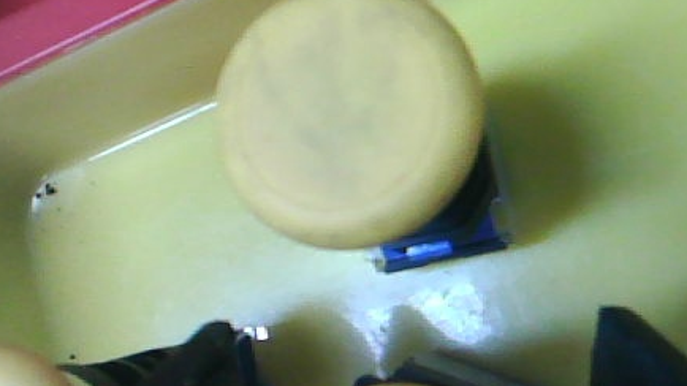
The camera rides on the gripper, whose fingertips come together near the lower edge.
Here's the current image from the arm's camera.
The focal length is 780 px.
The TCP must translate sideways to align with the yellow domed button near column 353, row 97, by 1 centimetre to the left.
